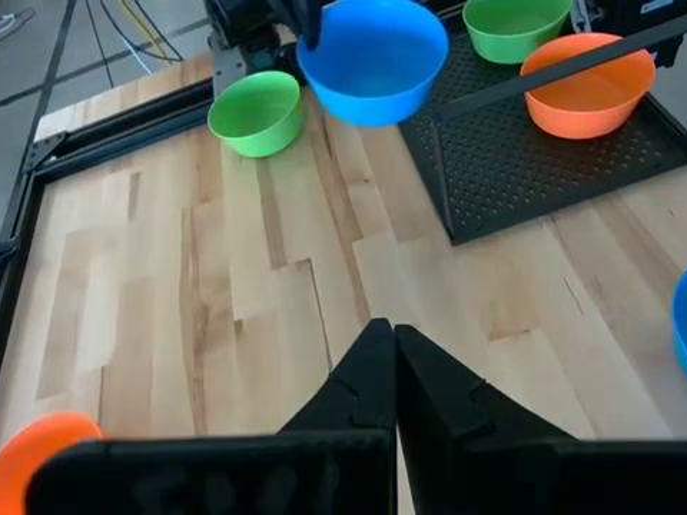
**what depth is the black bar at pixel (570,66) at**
30 cm

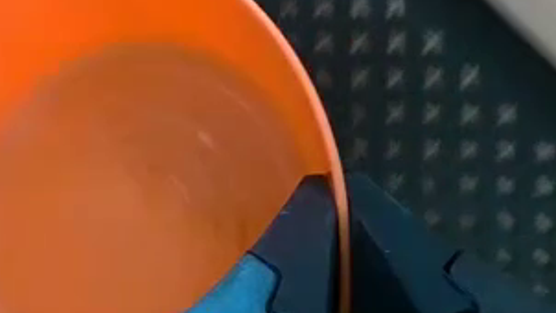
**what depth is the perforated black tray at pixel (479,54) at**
18 cm

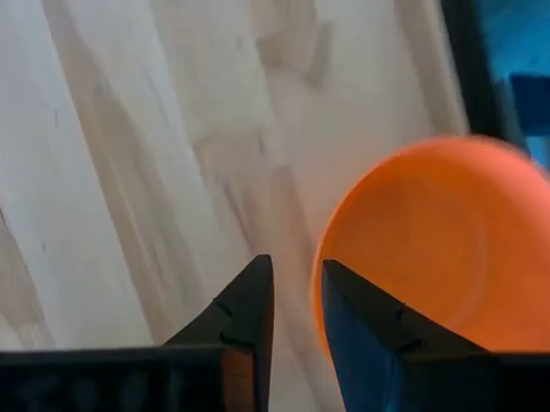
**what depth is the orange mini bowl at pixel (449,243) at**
20 cm

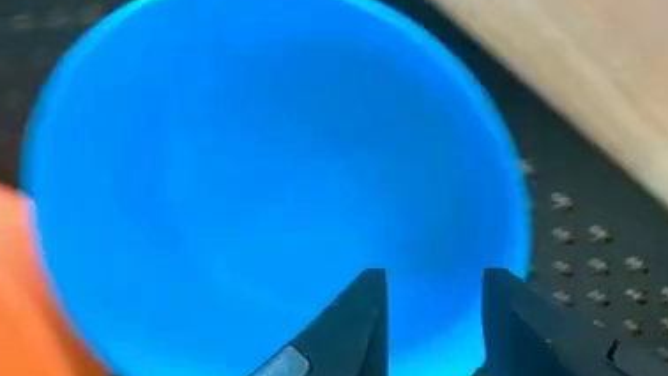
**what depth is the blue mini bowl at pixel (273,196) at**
17 cm

